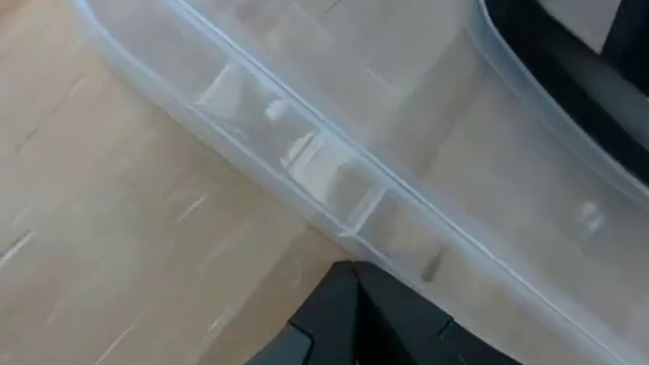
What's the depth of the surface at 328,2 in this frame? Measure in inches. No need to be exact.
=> ~4 in
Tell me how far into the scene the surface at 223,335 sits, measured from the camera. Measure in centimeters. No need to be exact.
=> ~10 cm
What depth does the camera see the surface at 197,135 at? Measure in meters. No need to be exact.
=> ~0.10 m
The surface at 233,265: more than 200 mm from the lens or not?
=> nope
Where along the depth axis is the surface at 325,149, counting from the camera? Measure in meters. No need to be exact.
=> ~0.11 m
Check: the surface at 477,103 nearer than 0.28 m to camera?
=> yep
